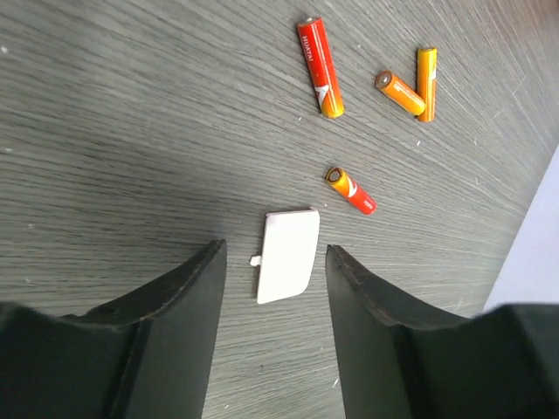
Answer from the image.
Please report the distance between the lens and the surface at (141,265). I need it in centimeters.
13.1 cm

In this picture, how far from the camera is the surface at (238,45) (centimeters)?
12.7 cm

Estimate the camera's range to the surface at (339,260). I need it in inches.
4.6 in

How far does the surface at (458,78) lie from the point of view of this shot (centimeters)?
23.8 cm

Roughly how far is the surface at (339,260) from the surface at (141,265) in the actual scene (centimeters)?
7.5 cm

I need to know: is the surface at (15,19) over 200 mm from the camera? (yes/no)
no

